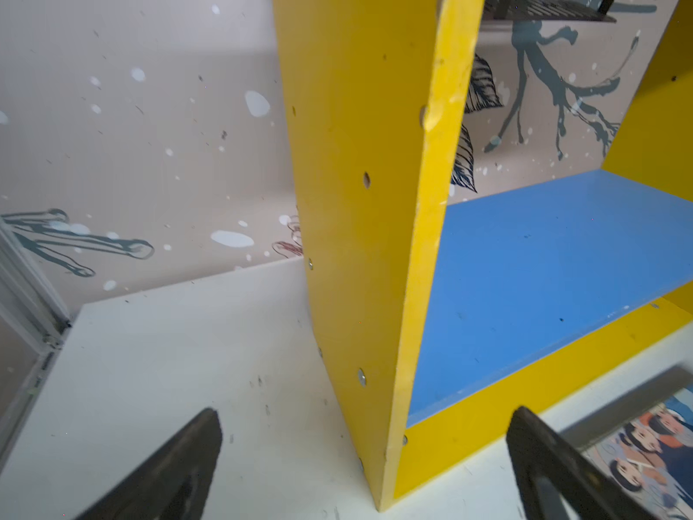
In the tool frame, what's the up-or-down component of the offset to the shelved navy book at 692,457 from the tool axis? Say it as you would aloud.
down by eighteen centimetres
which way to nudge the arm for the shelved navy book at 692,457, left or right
right
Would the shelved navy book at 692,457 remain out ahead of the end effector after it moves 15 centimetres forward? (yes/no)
no
